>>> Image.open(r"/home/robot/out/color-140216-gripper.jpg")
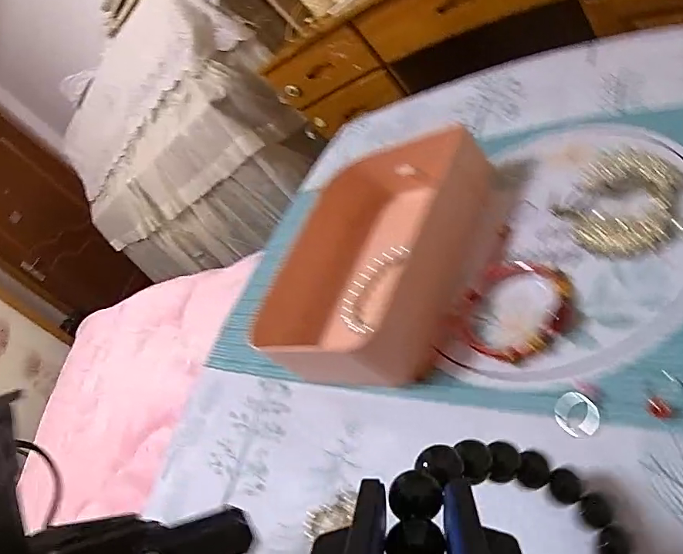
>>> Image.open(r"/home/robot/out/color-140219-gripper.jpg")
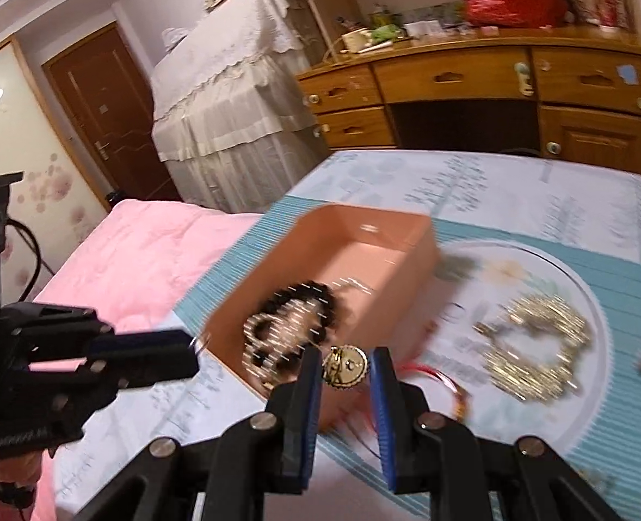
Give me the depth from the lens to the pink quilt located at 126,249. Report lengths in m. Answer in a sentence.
The camera is 1.09 m from the pink quilt located at 126,249.
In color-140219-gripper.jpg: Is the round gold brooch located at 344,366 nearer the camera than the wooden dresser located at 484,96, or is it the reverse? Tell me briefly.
The round gold brooch is closest.
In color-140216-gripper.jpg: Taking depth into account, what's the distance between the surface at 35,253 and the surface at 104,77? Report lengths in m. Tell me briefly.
The distance is about 1.85 m.
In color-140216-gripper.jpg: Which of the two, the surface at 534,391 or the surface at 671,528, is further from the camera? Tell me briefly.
I think the surface at 534,391.
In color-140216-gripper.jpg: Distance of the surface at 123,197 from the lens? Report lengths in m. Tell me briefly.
It's about 1.97 m away.
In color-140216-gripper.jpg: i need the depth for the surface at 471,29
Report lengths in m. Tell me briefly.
About 0.91 m from the camera.
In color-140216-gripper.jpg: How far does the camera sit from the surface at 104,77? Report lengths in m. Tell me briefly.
I'd say 1.71 m.
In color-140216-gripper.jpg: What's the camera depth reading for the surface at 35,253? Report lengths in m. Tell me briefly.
2.95 m.
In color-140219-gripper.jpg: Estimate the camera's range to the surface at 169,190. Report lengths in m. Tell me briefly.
I'd estimate 3.26 m.
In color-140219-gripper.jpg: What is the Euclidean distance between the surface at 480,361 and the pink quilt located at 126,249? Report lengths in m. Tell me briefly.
Around 1.22 m.
